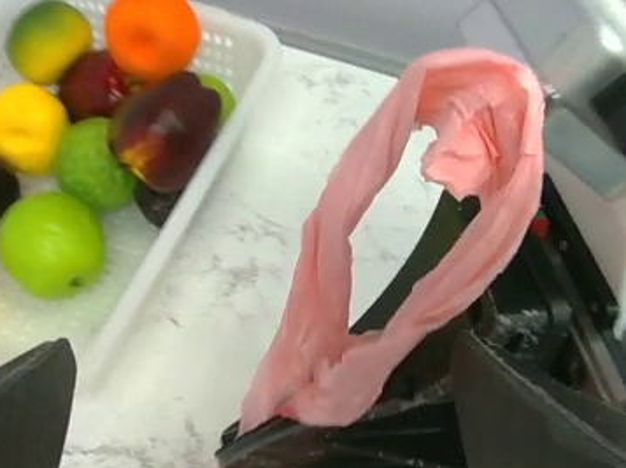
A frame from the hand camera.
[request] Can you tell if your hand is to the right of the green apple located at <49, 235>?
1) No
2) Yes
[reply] 2
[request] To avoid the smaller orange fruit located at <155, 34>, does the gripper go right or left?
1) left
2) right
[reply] 2
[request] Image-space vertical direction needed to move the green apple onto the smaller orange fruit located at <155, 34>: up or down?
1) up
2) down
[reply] 1
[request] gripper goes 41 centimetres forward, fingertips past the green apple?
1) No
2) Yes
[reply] 2
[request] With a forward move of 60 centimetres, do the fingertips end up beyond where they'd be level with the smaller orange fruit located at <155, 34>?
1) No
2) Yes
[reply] 2
